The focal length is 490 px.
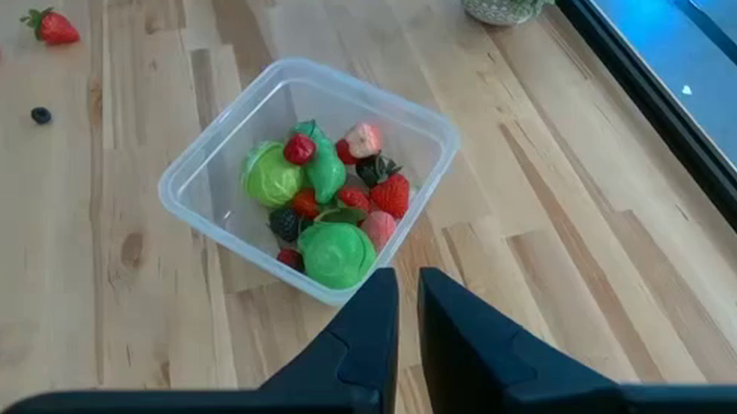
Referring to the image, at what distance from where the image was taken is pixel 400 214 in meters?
0.383

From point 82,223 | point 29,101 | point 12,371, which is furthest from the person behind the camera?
point 29,101

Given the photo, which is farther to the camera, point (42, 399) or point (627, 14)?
point (627, 14)

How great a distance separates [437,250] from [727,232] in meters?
0.249

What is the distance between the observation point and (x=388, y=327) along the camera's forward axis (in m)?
0.076

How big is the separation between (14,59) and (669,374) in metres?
0.672

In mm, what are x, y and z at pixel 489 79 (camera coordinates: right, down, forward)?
(125, -133, 511)

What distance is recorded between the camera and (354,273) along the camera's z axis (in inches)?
13.45

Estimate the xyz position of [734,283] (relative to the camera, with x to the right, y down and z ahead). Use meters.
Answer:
(0.291, 0.061, 0.392)

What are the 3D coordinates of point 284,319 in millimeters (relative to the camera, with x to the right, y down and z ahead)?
(-63, 84, 362)

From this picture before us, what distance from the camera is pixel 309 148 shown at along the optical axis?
391mm

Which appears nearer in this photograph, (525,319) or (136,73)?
(525,319)

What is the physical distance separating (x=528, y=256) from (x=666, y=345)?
11.6 cm

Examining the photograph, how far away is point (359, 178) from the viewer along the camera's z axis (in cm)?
41.9

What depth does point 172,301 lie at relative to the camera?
0.366 meters

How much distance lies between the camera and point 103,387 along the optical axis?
33.1 cm

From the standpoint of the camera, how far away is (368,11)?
0.570 meters

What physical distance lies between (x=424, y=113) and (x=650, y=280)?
22.3 cm

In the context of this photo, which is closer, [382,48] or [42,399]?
[42,399]

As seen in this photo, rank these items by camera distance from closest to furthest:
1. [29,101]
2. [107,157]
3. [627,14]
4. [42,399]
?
1. [42,399]
2. [107,157]
3. [29,101]
4. [627,14]

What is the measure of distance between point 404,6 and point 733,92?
1.777 metres

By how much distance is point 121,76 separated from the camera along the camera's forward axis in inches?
19.62

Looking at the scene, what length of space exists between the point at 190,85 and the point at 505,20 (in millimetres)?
344
